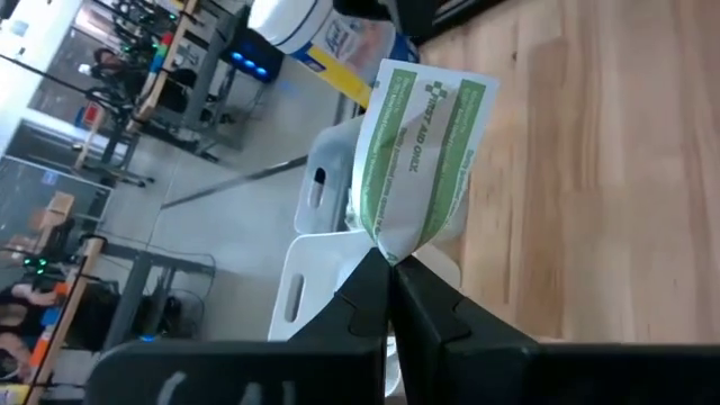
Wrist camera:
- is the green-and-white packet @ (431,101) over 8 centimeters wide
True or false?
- false
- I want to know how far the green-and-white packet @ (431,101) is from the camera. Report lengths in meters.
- 0.099 meters from the camera.
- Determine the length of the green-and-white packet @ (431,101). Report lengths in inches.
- I'd put the green-and-white packet @ (431,101) at 2.1 inches.
